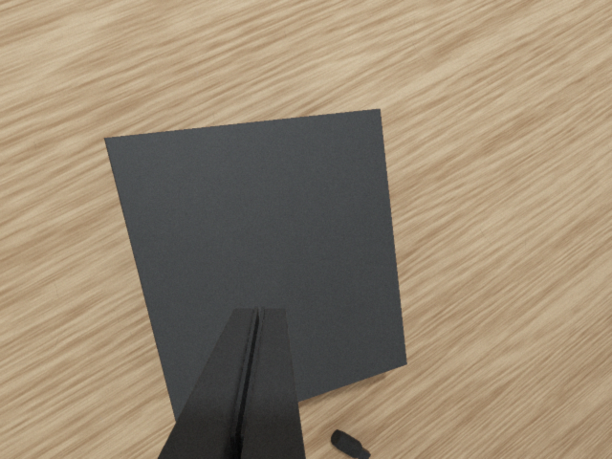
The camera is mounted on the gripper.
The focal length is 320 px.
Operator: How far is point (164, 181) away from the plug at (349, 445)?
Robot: about 24 cm
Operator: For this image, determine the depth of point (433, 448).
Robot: about 30 cm
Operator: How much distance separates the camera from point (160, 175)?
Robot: about 17 cm
